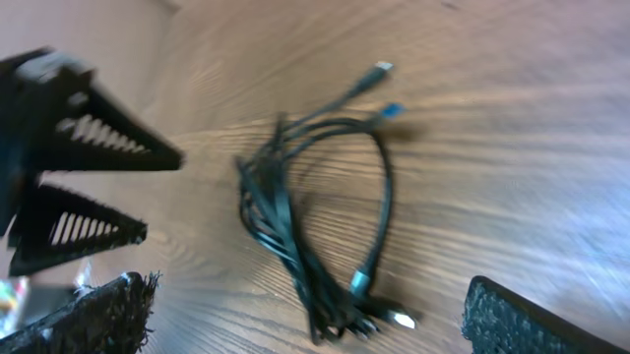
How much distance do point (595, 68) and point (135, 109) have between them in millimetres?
932

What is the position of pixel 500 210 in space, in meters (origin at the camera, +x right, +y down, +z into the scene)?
(0.095, 0.018, 0.160)

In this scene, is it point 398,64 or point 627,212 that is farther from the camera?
point 398,64

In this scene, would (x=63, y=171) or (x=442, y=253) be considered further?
(x=442, y=253)

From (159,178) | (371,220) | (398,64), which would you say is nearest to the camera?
(371,220)

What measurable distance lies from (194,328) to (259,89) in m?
0.278

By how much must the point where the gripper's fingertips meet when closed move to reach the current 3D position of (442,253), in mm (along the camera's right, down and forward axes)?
(72, 8, 80)

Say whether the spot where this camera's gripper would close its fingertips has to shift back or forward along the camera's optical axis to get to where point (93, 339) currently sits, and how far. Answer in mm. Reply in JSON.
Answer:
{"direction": "back", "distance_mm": 24}

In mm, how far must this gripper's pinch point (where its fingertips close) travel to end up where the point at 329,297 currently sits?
127

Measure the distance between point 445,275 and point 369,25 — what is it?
0.688 feet

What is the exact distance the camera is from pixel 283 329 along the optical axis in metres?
0.246

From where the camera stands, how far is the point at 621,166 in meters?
0.132

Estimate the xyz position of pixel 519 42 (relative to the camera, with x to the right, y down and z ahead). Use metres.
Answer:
(0.116, -0.074, 0.177)

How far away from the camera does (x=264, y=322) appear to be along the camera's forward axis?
0.865 ft

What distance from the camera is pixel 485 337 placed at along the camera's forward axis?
0.086 m

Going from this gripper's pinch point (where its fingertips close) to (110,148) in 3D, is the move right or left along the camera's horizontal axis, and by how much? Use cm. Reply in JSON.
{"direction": "left", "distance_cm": 10.3}

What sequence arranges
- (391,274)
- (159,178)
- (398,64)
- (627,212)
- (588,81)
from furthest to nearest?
1. (159,178)
2. (398,64)
3. (391,274)
4. (588,81)
5. (627,212)

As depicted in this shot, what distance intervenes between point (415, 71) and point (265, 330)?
0.761 ft

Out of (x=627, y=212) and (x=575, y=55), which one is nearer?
(x=627, y=212)

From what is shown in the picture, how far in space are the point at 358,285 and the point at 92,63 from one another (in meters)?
0.873

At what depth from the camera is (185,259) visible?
0.401 metres

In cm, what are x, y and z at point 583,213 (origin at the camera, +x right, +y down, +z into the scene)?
(11.7, 1.7, 13.7)

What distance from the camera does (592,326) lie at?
12.6 cm

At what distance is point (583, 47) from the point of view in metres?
0.154

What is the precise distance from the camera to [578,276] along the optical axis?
13.2cm

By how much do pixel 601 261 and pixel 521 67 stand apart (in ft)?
0.339

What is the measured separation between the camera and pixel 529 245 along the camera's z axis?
0.148 metres
